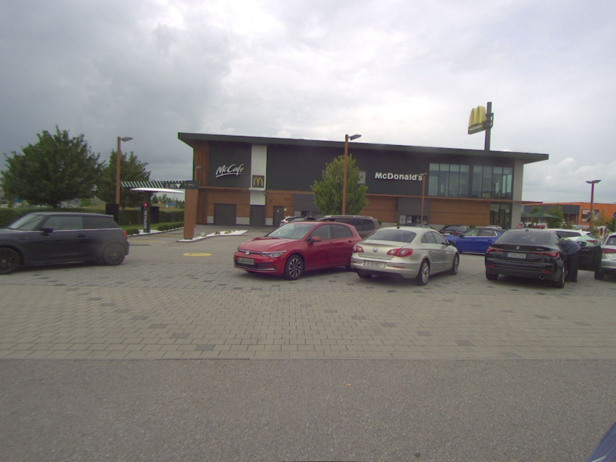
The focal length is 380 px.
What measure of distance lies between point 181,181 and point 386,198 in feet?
87.0

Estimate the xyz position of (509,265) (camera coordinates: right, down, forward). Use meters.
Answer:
(5.10, 0.84, 9.45)

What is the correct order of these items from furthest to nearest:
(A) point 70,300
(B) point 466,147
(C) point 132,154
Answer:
(B) point 466,147 > (C) point 132,154 > (A) point 70,300

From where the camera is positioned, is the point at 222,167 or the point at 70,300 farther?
the point at 222,167

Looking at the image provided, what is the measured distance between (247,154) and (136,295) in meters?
36.2

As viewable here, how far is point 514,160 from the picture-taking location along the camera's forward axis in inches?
1703

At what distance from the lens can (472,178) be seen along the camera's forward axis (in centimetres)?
4323

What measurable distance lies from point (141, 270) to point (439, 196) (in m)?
38.6

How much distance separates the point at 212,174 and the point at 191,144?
16.8 feet

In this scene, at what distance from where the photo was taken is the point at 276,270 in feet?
30.0

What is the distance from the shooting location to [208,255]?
1434 centimetres

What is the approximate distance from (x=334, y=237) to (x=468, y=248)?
1162cm

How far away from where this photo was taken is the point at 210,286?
8248mm

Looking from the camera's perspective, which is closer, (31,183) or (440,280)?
(440,280)

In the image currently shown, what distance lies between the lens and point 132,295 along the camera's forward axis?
280 inches

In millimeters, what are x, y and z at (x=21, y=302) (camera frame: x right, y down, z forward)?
(-4573, 1104, 6340)

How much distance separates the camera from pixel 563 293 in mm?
8450

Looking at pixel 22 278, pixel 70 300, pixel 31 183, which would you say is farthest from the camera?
pixel 31 183

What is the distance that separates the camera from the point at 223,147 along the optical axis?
137 feet

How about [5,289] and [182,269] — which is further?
[182,269]

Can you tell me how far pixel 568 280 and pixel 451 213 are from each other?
34384 mm

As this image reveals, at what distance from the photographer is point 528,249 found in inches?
363

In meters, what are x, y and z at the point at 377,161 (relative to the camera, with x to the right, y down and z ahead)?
(7.89, -7.48, 42.62)
